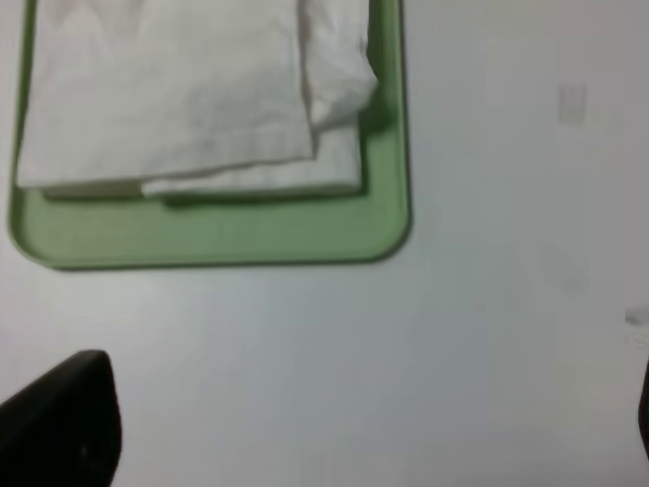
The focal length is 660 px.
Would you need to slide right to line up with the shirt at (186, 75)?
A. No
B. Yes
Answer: A
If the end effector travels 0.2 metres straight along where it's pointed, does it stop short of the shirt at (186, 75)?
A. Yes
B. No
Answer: A
